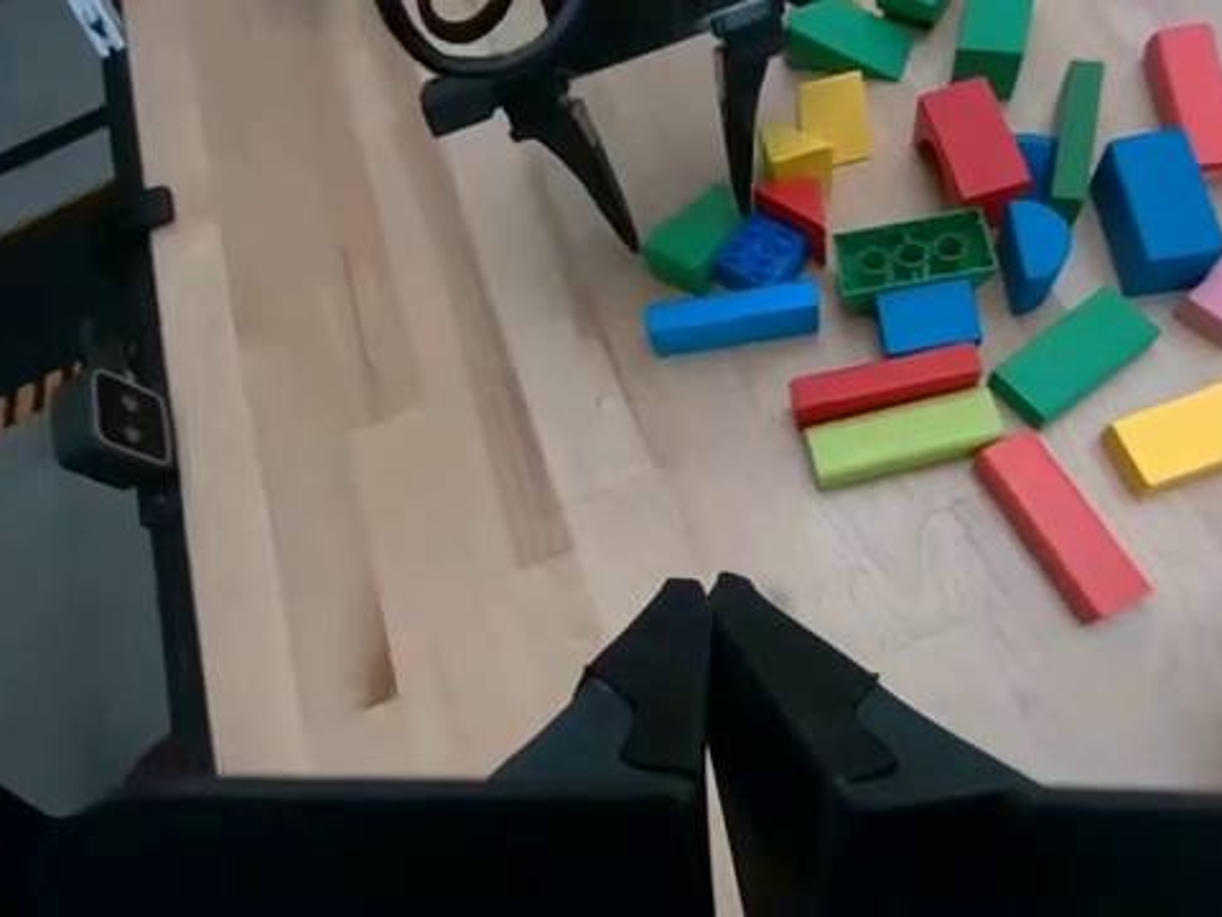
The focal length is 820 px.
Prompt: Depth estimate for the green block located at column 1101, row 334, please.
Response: Approximately 33.1 cm.

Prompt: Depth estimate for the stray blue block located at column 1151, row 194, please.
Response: Approximately 33.0 cm.

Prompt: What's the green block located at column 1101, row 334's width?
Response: Approximately 3.0 cm.

